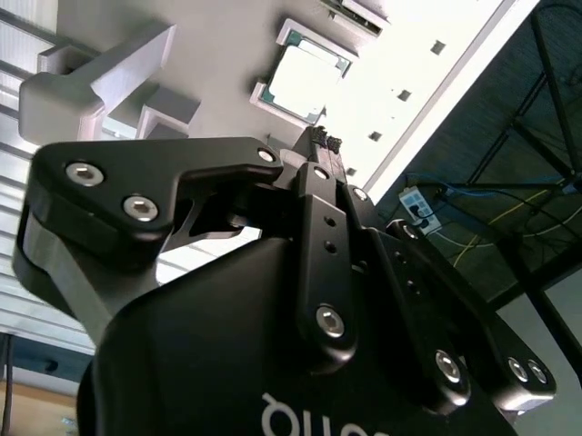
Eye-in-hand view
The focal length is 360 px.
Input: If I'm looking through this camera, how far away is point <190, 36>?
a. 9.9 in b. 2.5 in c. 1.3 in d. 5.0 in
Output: a. 9.9 in
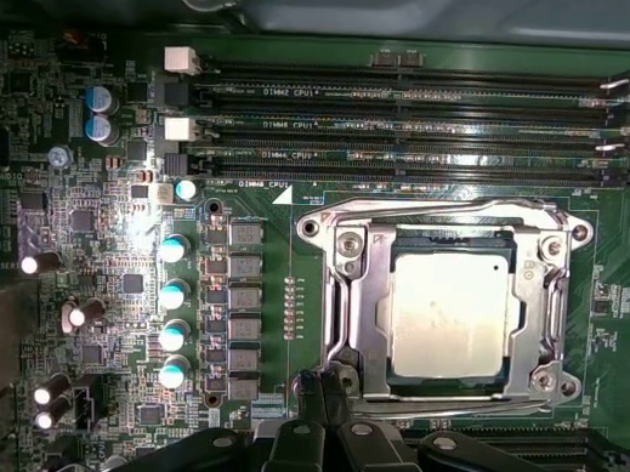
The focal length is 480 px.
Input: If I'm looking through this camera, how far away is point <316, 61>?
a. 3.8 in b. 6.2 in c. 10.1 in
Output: b. 6.2 in
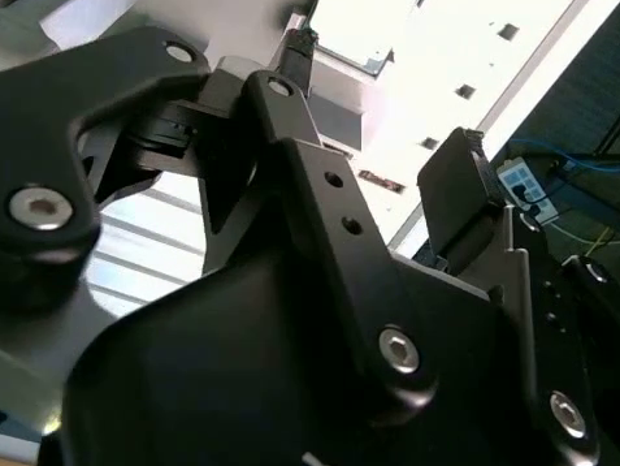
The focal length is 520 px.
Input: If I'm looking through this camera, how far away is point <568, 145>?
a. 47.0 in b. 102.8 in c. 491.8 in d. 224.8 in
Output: a. 47.0 in
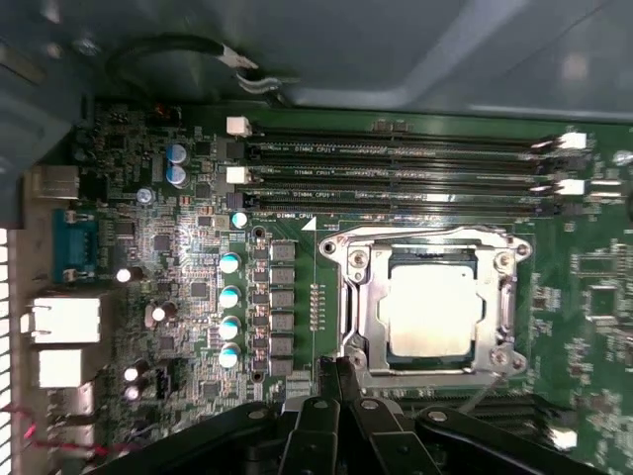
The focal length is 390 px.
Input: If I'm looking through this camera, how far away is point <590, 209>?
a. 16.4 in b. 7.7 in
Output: b. 7.7 in
